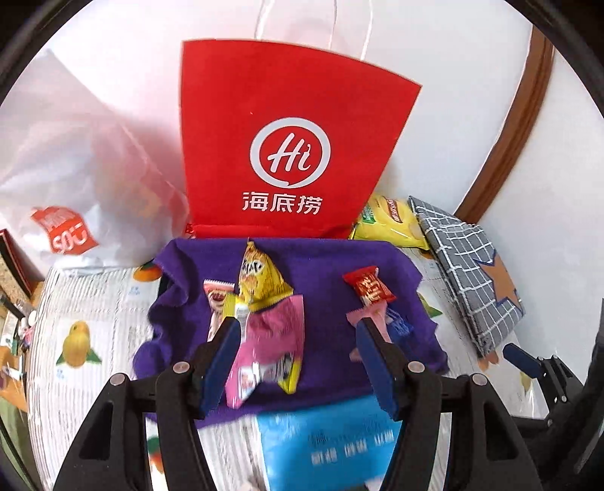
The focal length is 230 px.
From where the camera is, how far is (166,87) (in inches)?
8.10

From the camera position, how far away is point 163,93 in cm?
21.2

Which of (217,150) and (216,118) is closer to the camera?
(216,118)

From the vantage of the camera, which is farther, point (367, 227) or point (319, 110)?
point (367, 227)

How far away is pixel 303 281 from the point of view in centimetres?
31.3

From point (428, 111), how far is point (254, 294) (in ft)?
1.442

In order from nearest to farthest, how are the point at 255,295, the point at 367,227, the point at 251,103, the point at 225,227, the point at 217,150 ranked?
the point at 251,103 < the point at 217,150 < the point at 255,295 < the point at 225,227 < the point at 367,227

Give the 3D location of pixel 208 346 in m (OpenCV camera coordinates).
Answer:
(-0.038, 0.036, 0.089)

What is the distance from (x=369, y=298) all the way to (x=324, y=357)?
9.9 centimetres

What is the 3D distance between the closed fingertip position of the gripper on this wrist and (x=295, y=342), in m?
0.098

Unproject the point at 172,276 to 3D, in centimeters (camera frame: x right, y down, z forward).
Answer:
(-14.7, 1.6, 24.3)

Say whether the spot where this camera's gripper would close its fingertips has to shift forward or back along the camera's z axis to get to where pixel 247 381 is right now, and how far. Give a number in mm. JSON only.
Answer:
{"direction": "forward", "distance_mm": 46}

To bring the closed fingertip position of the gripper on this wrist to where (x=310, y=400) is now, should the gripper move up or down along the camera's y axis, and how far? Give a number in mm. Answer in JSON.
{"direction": "down", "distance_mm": 97}

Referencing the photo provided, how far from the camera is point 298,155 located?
8.77 inches

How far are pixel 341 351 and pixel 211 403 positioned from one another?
21.4 centimetres

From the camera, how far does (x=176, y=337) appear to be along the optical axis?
21.6cm

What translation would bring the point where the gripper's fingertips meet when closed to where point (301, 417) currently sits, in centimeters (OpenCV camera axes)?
(0.3, 9.1, 2.8)

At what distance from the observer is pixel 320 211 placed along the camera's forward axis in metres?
0.289

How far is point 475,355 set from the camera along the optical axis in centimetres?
28.4

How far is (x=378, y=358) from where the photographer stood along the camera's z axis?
8.4 centimetres

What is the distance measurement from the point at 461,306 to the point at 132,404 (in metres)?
0.440

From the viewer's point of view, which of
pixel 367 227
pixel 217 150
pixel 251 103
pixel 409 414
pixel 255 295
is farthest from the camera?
pixel 367 227

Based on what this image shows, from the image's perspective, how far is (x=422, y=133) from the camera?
356 mm

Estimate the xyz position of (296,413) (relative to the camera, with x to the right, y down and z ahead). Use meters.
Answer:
(-0.001, 0.124, 0.163)

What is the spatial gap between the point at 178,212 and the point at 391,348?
31.3 centimetres

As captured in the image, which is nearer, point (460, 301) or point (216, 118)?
point (216, 118)

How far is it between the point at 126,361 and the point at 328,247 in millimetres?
305
